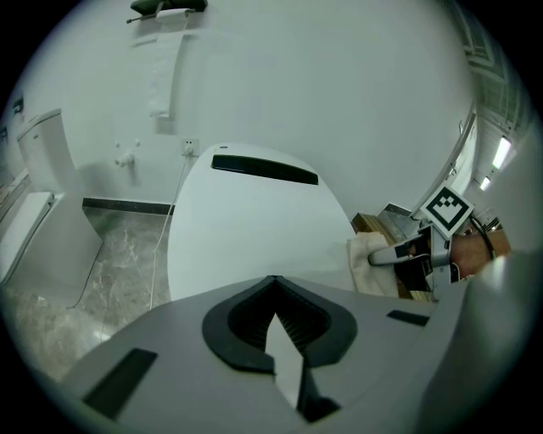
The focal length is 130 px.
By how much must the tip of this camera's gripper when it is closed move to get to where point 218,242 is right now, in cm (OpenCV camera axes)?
(-8.5, -1.6, 6.4)

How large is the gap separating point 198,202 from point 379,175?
1092 millimetres

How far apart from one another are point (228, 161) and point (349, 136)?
25.07 inches

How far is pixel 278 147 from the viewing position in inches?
21.47

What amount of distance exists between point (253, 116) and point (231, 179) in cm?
36.6

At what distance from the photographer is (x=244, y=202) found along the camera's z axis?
9.19 inches

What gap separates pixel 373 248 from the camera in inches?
7.73

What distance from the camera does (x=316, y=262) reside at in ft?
0.66

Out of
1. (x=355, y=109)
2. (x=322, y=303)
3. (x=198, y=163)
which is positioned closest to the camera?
(x=322, y=303)

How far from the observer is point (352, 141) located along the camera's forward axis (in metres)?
0.56

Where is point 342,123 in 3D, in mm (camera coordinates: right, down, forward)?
(336, -448, 489)

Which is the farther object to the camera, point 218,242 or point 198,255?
point 218,242

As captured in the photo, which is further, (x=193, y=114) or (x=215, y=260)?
(x=193, y=114)

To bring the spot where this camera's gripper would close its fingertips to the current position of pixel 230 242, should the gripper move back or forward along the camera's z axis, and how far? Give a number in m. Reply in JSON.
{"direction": "forward", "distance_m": 0.069}

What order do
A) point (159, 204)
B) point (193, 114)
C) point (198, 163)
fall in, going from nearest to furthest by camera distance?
point (198, 163), point (193, 114), point (159, 204)

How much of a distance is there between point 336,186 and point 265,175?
0.64m

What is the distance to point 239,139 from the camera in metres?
0.49

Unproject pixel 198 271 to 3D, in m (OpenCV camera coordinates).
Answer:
(-0.094, 0.070, 0.141)

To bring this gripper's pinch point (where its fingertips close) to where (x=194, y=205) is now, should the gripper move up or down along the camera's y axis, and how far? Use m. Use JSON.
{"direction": "up", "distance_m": 0.071}

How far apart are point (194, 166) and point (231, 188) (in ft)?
0.36

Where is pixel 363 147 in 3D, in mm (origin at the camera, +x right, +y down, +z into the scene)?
(522, -393, 590)

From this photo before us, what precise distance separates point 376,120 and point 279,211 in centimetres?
77.9

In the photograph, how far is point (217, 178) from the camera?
0.816 ft

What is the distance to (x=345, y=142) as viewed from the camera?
56.3 centimetres

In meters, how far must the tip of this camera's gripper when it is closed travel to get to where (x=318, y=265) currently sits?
0.11

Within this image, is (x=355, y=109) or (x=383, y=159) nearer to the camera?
(x=355, y=109)

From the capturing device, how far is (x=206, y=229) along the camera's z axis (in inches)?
7.03
